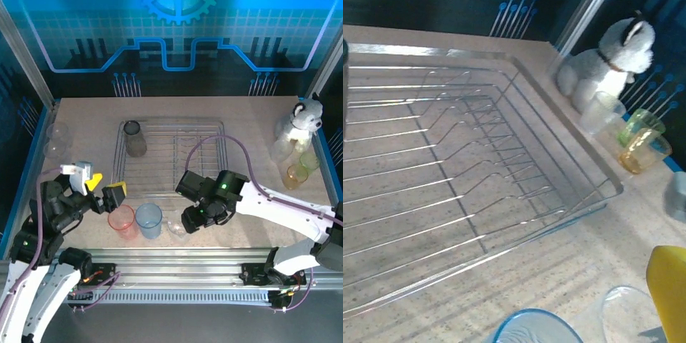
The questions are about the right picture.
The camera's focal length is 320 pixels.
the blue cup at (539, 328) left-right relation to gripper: right
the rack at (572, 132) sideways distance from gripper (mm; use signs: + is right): +130
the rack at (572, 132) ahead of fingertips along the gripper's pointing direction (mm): 378
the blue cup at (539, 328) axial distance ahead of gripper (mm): 81
